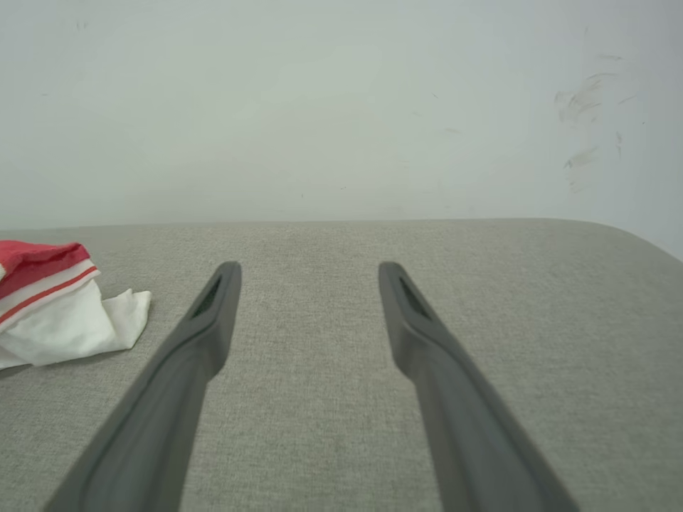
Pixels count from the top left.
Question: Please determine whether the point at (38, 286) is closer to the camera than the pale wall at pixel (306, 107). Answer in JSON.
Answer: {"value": true}

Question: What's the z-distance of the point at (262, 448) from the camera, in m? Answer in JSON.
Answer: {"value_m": 0.181}

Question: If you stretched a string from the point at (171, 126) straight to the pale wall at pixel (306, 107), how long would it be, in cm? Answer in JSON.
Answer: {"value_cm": 22.6}

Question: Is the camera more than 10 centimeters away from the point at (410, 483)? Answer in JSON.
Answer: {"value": true}

